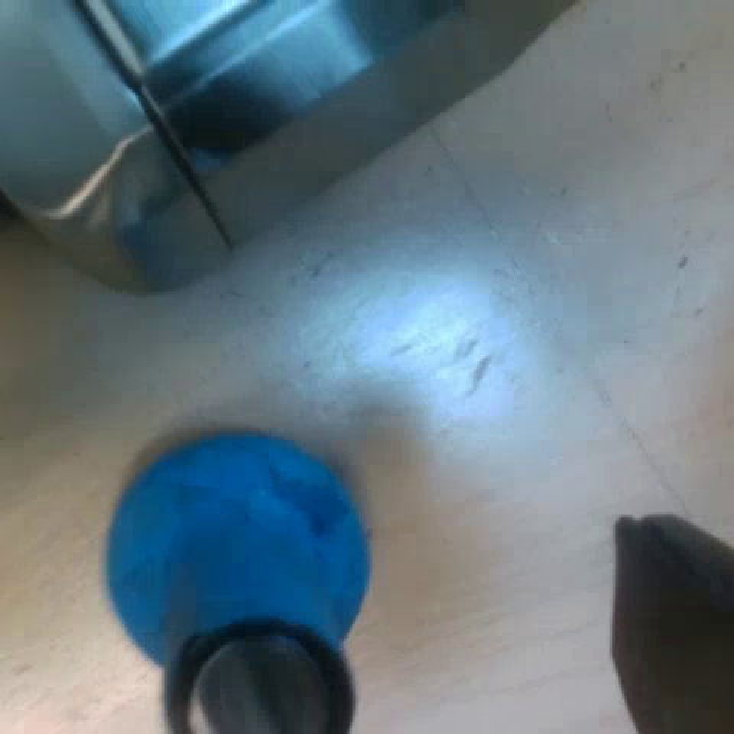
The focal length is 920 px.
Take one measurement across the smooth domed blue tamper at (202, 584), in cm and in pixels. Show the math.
True size ≈ 4.8 cm
Edges: (109, 584), (367, 584)
Apparent size = 367 − 109 = 258 px
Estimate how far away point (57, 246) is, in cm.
13.6
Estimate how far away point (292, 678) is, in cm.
11.5
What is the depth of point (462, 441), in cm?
18.4
